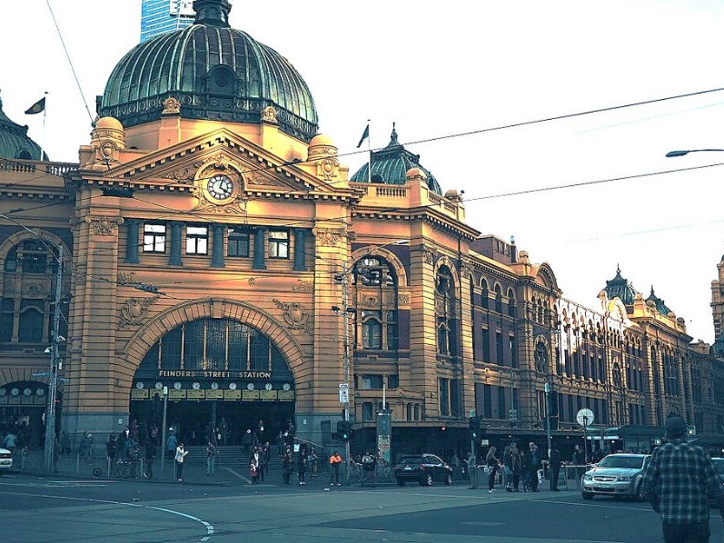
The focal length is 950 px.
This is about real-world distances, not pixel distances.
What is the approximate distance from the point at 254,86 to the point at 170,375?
68.4 feet

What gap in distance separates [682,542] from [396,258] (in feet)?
169

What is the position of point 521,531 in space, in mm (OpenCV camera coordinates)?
(3364, 5476, 20061)

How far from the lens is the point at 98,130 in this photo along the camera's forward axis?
55863 mm

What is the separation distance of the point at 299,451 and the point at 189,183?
731 inches

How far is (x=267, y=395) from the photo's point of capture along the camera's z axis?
5581 centimetres

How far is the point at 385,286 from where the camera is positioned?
61462 mm

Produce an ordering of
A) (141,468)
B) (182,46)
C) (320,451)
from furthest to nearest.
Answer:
(182,46) > (320,451) > (141,468)

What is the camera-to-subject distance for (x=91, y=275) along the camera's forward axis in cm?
5317

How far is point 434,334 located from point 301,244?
1121cm

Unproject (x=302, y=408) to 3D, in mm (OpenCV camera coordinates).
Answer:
(-3490, 7960, 55582)

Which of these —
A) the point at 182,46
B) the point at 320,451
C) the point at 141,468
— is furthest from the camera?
the point at 182,46

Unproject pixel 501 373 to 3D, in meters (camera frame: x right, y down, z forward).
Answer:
(10.92, 7.98, 74.44)

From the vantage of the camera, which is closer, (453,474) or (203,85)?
(453,474)

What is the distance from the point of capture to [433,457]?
45326 mm

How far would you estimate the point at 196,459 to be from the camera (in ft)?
172

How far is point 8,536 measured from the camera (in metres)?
17.5

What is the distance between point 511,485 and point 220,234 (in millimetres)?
25252

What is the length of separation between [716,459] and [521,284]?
4919cm

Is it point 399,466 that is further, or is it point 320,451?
point 320,451

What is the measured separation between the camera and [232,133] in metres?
55.5

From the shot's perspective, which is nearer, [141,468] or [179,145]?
[141,468]

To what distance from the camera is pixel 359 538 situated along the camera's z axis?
1850 cm
